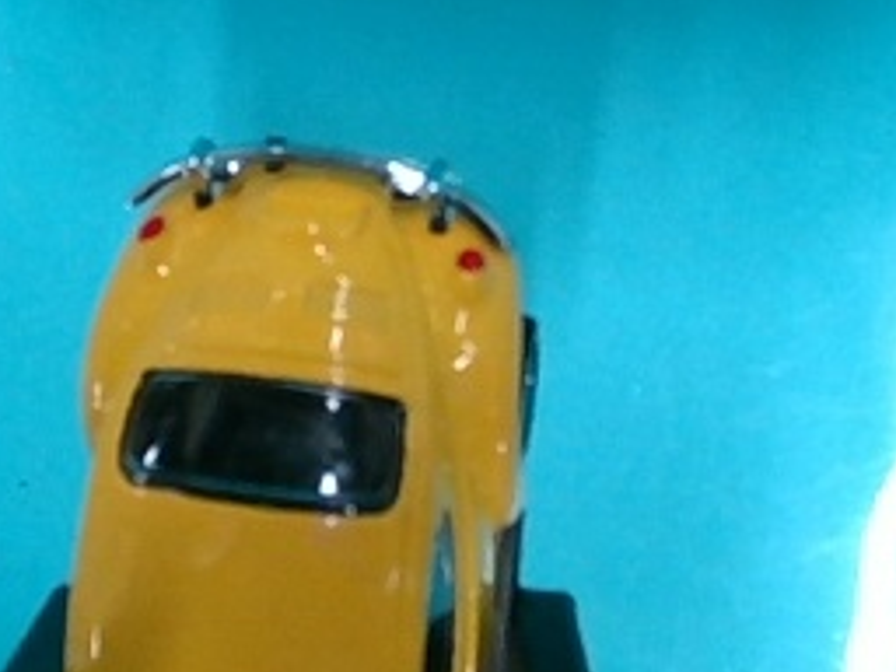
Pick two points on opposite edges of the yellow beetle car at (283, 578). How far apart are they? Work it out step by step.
Real span ≈ 4.4 cm
Edges: (78, 567), (507, 592)
Apparent span = √((507 - 78)² + (592 - 567)²) = 430 px
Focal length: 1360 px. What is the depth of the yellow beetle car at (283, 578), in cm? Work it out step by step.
Depth = focal length · real span / apparent span = 1360 · 4.4 / 430 = 13.9 cm
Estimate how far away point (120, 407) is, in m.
0.130
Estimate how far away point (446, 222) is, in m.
0.140
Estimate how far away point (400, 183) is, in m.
0.142
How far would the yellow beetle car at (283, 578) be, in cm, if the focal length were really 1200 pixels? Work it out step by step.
Depth = focal length · real span / apparent span = 1200 · 4.4 / 430 = 12.3 cm
